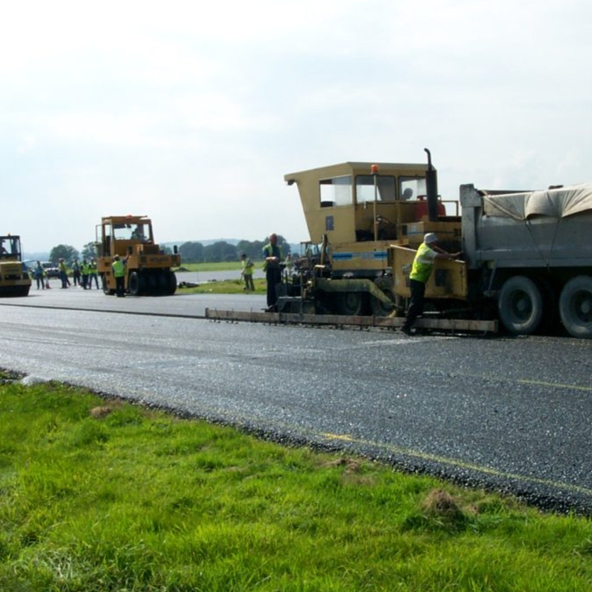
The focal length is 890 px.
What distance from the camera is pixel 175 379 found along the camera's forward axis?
35.3ft

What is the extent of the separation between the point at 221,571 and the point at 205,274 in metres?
65.4

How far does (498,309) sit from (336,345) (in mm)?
2814

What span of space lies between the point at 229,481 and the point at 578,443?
8.82 ft

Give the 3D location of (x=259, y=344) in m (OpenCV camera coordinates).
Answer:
(-0.58, 0.78, 14.28)

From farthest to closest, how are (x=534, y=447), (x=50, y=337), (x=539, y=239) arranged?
(x=50, y=337), (x=539, y=239), (x=534, y=447)

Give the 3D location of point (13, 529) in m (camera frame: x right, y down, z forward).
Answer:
(-1.61, 1.33, 5.07)

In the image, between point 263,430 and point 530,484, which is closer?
point 530,484

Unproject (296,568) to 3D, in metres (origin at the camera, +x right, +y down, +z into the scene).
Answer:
(0.00, 1.28, 4.20)

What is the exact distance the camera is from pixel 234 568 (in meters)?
4.19

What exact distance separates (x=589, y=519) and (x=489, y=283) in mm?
9772

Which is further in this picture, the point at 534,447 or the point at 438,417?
the point at 438,417

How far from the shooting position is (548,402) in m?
8.28

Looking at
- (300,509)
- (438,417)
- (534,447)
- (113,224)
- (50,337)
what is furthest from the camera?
(113,224)

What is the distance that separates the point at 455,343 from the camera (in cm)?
1321

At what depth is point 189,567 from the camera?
167 inches

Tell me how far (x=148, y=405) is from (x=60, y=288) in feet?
147

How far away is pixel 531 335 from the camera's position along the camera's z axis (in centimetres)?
1381

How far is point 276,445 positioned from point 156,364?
5555 mm

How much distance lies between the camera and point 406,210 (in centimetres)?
1752

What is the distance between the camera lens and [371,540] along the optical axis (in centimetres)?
455

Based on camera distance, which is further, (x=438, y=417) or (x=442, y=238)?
(x=442, y=238)

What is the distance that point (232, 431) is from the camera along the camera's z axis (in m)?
7.41
